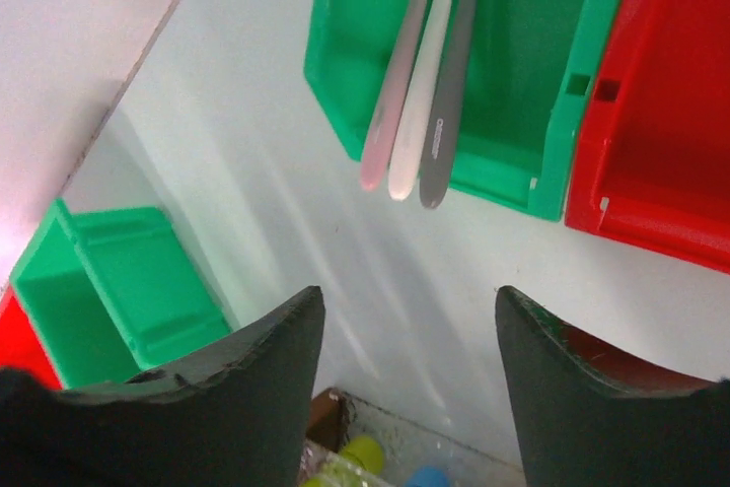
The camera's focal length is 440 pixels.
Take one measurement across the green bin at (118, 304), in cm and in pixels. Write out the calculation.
Physical size ≈ 13.6 cm
Edge pixels: (32, 324), (180, 246)
Apparent size = √((180 − 32)² + (324 − 246)²) = 167 px
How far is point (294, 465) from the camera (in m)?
0.114
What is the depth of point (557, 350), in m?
0.091
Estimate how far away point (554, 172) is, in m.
0.167
